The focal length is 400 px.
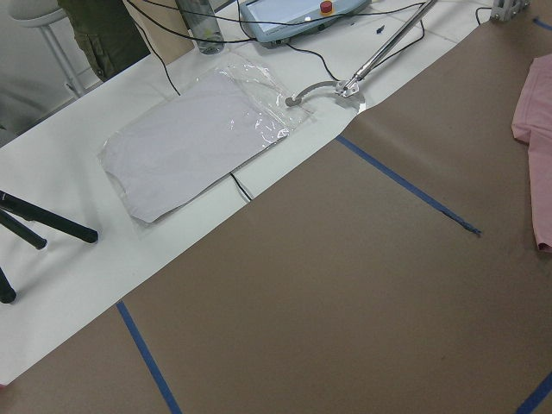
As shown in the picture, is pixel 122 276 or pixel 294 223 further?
pixel 122 276

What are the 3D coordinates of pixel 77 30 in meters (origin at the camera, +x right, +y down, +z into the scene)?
(-0.665, -0.597, 1.335)

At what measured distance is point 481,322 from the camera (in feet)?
1.422

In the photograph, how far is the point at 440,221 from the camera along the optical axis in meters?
0.510

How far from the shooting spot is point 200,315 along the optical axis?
1.677 feet

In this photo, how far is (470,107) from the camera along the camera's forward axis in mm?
605

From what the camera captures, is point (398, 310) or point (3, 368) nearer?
point (398, 310)

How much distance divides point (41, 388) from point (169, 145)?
0.508 m

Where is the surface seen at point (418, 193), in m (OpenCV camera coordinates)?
(0.191, -0.021, 0.540)

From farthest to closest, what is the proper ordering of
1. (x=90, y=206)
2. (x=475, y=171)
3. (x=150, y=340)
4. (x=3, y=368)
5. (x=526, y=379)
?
(x=90, y=206) > (x=3, y=368) > (x=475, y=171) > (x=150, y=340) > (x=526, y=379)

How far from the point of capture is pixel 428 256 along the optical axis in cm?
48.8

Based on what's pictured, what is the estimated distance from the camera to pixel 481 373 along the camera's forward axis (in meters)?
0.406

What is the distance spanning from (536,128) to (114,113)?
2.841 ft

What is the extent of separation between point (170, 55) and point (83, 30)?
0.498m

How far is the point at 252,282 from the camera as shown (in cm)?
52.2

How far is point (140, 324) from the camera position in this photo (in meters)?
0.523

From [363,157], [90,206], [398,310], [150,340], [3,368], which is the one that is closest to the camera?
[398,310]

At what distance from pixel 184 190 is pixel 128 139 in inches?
8.94

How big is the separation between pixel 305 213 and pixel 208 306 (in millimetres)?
181

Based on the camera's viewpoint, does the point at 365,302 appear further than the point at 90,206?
No

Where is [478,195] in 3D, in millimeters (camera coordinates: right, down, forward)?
(261, -18, 519)

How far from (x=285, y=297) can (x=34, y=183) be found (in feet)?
2.274

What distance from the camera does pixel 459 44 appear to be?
68.8 cm
